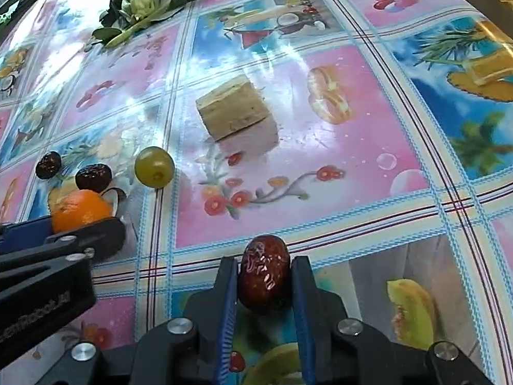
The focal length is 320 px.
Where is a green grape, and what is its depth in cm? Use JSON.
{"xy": [152, 165], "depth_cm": 16.8}
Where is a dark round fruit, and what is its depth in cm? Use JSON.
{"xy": [49, 163], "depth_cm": 21.9}
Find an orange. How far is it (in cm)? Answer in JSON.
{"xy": [78, 209], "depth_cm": 14.8}
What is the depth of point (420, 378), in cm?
6.1
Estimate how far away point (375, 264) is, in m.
0.121
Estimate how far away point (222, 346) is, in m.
0.074
